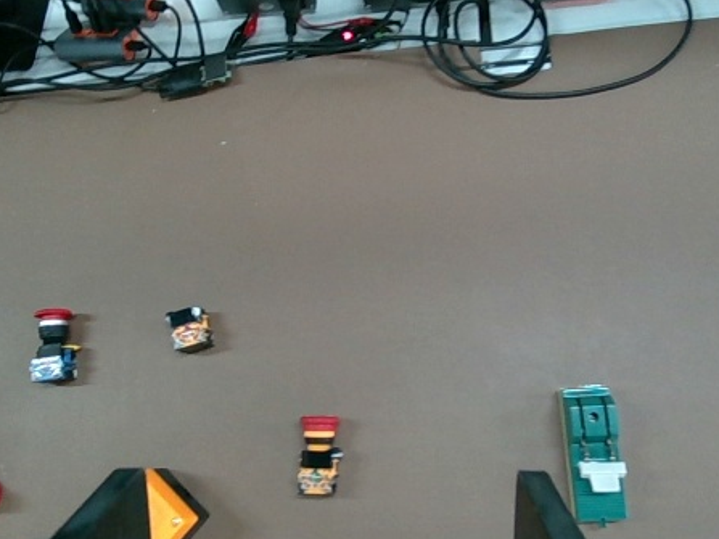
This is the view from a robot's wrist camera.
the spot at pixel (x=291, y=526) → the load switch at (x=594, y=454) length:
298 mm
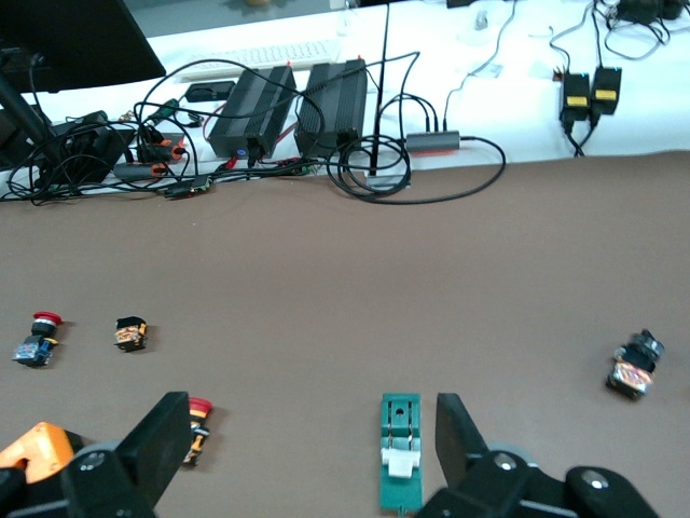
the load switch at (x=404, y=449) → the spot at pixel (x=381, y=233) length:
333 mm
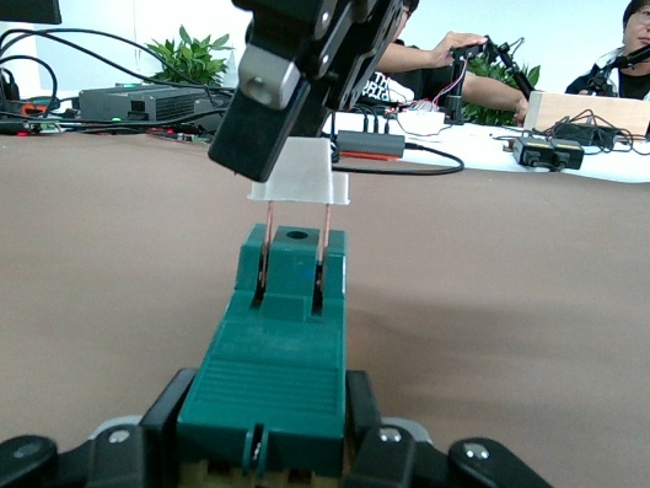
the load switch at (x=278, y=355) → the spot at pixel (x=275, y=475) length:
35 mm
